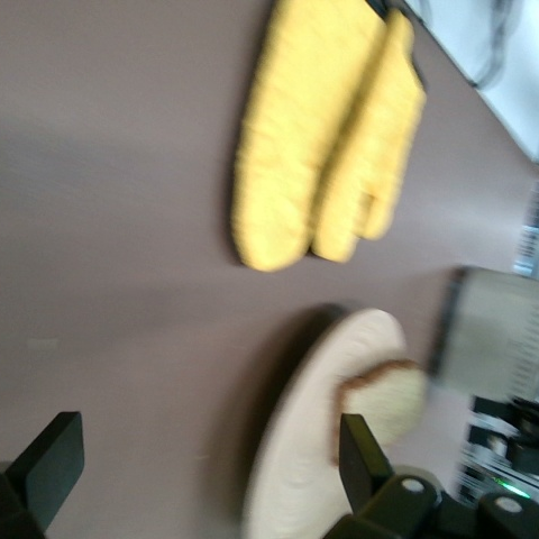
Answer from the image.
the plate @ x=309, y=472 left-right relation to gripper: right
the plate @ x=309, y=472 depth along approach from the fingertips: 314 mm
wrist-cam vertical offset from the gripper's centerline to the plate @ x=309, y=472: down 192 mm
